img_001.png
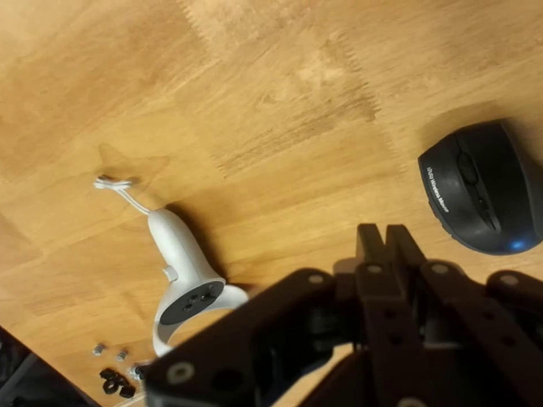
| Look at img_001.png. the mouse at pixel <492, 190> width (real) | 0.088 m |
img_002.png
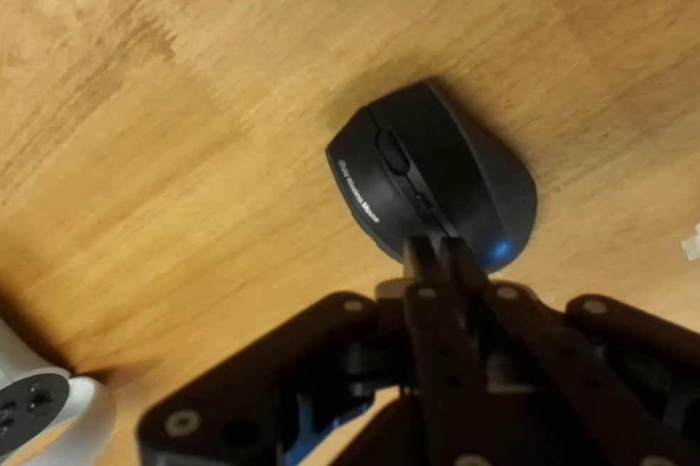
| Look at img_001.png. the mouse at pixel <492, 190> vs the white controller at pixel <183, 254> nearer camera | The mouse |
